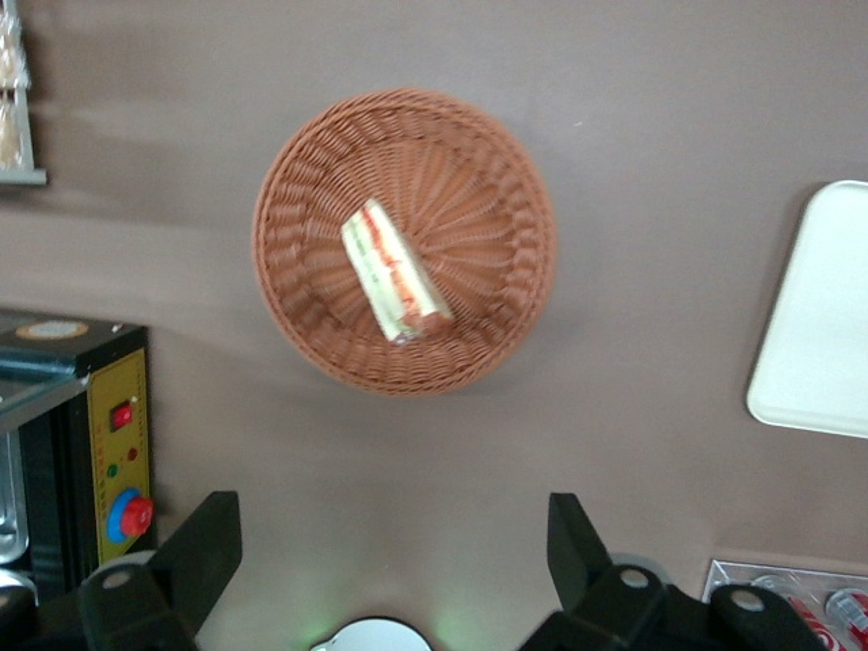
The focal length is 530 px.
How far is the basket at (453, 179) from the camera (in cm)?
50.6
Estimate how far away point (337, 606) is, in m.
0.68
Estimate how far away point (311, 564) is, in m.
0.67
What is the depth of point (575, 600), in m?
0.12
